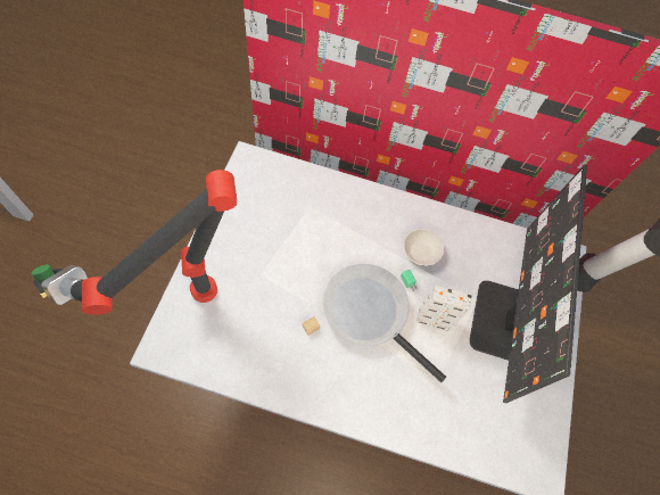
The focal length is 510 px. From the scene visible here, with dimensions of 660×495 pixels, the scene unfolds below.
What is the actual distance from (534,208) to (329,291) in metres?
0.818

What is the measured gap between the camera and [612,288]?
2567mm

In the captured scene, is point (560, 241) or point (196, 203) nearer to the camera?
point (196, 203)

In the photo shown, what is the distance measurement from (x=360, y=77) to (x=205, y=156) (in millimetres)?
1454

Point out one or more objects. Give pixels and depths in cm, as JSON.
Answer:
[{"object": "pan", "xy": [370, 310], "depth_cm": 143.9}, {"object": "bowl", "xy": [423, 247], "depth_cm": 154.2}, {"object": "monitor", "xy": [536, 299], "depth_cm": 123.7}, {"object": "box", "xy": [444, 308], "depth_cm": 130.5}]

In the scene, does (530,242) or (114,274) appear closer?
(114,274)

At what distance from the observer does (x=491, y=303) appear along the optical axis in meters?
1.472

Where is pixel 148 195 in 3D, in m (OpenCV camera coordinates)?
(-0.920, -0.265, 2.598)

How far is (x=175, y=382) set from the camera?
2.199m

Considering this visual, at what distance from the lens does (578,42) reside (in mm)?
1188

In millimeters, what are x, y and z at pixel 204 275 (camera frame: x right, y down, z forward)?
(-323, 73, 1312)

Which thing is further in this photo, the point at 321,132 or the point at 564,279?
the point at 321,132

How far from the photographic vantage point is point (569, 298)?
1.056 meters

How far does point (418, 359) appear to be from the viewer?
4.374 ft

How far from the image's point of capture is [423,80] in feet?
4.658

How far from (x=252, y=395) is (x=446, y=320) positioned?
0.550 meters

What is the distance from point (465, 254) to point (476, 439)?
21.03 inches

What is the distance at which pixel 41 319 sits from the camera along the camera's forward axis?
2277mm
